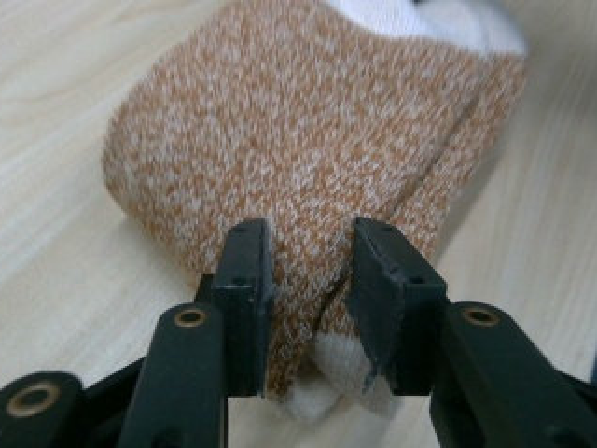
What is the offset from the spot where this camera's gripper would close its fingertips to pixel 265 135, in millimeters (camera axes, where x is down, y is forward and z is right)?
(-33, 1, -13)

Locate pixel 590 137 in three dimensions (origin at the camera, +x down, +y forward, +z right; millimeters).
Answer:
(-46, 219, 153)

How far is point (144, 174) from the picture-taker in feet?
0.394

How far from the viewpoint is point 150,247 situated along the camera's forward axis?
0.150 meters

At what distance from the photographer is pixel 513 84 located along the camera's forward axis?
0.516 ft

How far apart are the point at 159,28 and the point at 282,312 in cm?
17.9

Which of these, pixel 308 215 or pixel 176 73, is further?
pixel 176 73

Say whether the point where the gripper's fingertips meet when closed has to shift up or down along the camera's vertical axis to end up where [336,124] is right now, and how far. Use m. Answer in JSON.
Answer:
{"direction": "up", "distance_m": 0.037}

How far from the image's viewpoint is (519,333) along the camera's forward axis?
0.066 m

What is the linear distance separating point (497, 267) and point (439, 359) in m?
0.114

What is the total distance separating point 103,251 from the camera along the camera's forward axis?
147mm

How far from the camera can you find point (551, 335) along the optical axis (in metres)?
0.161

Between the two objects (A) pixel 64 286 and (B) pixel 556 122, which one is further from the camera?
(B) pixel 556 122

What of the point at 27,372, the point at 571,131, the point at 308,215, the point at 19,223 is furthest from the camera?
the point at 571,131

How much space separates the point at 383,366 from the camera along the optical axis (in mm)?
81

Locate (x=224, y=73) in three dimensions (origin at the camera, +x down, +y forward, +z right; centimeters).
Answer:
(-4.8, 12.7, -2.4)

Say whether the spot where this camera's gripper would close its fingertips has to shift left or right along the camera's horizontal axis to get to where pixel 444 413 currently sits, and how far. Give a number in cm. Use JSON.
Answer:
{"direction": "right", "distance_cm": 2.1}

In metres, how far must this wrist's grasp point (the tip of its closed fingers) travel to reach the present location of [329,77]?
0.057

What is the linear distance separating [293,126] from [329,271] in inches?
1.80

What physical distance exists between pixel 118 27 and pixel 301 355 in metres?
0.194

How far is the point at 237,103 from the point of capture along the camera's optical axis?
0.121 metres

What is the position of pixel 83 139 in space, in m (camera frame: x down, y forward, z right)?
(-0.036, 0.168, -0.092)

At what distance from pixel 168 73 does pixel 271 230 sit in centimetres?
6.4

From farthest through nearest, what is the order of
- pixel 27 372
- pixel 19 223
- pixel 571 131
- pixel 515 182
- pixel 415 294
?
pixel 571 131 → pixel 515 182 → pixel 19 223 → pixel 27 372 → pixel 415 294

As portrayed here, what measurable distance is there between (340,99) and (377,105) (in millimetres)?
12

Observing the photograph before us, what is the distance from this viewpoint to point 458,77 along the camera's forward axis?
0.144m
